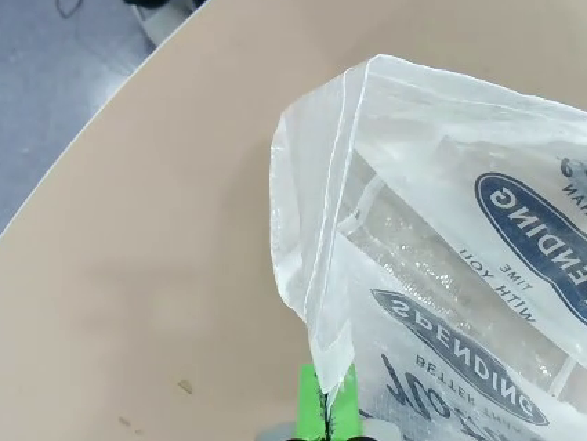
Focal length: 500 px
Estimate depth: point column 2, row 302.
14.0 inches
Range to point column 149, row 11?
46.5 inches
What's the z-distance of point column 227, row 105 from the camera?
14.7 inches
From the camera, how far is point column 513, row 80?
15.4 inches
